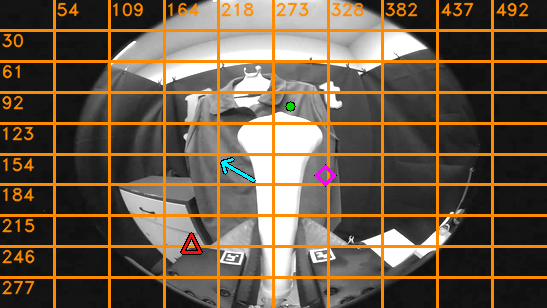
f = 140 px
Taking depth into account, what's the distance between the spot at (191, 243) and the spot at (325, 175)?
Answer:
roughly 560 millimetres
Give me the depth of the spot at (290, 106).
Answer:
roughly 373 millimetres
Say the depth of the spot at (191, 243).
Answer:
roughly 366 millimetres
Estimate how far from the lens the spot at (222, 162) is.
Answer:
roughly 370 millimetres
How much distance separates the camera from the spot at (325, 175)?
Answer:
roughly 347 millimetres
